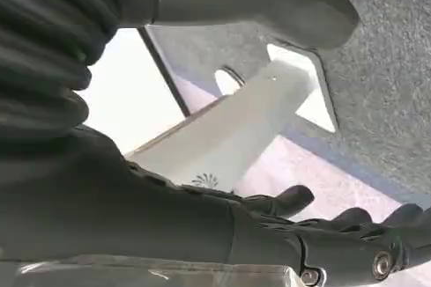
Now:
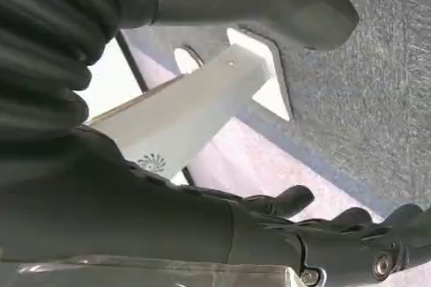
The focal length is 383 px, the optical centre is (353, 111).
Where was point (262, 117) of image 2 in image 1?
[306, 131]
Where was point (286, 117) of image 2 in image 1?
[331, 129]
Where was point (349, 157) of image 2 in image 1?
[400, 164]
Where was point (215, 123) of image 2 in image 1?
[258, 141]
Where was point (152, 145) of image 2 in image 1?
[202, 166]
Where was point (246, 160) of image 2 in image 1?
[291, 176]
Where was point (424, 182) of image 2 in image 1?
out of view
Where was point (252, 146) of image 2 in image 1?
[297, 162]
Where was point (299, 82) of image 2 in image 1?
[343, 91]
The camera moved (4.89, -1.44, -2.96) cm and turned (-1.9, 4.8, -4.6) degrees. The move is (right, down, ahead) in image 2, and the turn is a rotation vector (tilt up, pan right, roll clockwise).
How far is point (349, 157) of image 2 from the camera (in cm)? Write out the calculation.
In image 1: (400, 164)
Lens distortion: small
Corrected for the turn = (400, 164) rotated by (1.9, -4.8, 4.6) degrees = (364, 153)
Shift in x = 364 − 349 = 15 px
Pixels from centre = 364 − 353 = 11 px
Depth = (focal length × move right − pixels from centre × move ahead) ÷ shift = (383 × 4.89 − 11 × (-2.96)) ÷ 15 = (1872.87 − (-32.56)) ÷ 15 = 1905.43 ÷ 15 = 127.0 cm
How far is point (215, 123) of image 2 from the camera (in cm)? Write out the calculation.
In image 1: (258, 141)
Lens distortion: small
Corrected for the turn = (258, 141) rotated by (1.9, -4.8, 4.6) degrees = (222, 120)
Shift in x = 222 − 215 = 7 px, too small to triangulate
Depth ≈ 121.6 cm
